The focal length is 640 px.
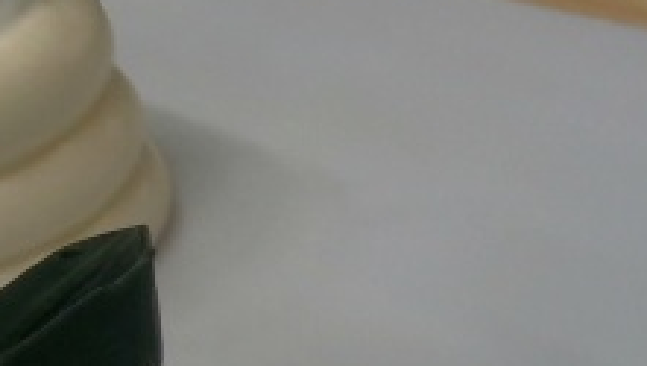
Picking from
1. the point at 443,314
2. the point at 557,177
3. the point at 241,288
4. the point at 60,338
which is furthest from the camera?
the point at 557,177

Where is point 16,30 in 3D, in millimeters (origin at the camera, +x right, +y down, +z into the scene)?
(-84, -42, 189)

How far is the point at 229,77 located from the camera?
346 millimetres

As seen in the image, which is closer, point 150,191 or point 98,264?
point 98,264

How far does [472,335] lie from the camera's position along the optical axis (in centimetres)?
20.6

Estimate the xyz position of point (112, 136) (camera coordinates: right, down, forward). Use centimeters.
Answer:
(-6.7, -1.5, 21.5)

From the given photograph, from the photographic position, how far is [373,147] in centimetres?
28.6

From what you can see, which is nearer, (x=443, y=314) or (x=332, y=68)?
(x=443, y=314)

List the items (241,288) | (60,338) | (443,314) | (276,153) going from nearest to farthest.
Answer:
(60,338), (443,314), (241,288), (276,153)

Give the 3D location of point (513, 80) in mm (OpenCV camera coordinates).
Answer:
(95, -51, 311)

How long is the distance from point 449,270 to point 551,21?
19.2 centimetres

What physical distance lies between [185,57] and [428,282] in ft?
0.69

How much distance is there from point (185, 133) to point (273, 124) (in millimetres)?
42

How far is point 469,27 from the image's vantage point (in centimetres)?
35.5

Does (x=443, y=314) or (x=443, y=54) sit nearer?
(x=443, y=314)

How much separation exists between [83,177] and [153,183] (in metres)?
0.04

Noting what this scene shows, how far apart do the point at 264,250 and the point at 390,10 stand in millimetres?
194

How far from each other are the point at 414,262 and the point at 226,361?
2.95 inches

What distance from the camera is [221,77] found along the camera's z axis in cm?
34.7

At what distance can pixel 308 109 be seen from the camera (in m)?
0.31

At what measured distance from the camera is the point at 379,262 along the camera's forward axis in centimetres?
23.6

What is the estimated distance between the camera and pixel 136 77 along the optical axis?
0.36 m

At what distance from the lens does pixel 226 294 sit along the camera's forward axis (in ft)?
0.77
